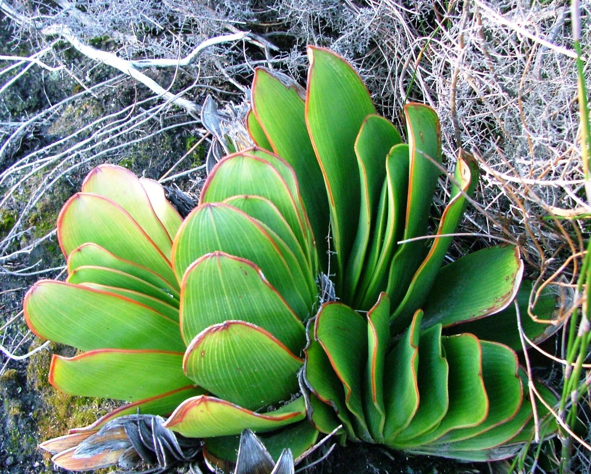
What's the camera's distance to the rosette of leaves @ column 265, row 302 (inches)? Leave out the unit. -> 19.7
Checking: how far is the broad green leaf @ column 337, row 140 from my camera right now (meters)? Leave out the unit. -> 0.564
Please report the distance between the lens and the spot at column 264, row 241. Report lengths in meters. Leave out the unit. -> 0.507
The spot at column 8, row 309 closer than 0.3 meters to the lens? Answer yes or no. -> No
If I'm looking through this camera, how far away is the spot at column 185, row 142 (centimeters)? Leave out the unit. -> 77.1
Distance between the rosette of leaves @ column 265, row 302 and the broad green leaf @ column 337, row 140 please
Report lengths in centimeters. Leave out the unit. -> 14.4
